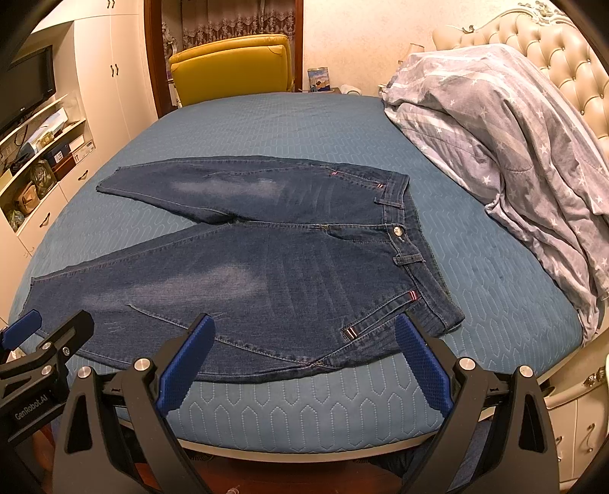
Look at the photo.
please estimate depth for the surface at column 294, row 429 From the viewpoint of this photo, the surface at column 294, row 429 is 20.7 centimeters away.
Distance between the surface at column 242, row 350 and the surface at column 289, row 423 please A straight line from the surface at column 242, row 350 to the surface at column 289, row 423 would be 10.7 centimeters long.
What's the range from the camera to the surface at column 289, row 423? From the viewpoint of this photo, the surface at column 289, row 423 is 21.1 centimeters away.
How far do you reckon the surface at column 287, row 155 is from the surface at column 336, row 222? A straight line from the surface at column 287, row 155 to the surface at column 336, row 222 would be 31.7 centimeters long.
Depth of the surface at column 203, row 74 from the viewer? The z-distance from the camera to the surface at column 203, row 74 is 113.5 centimeters.
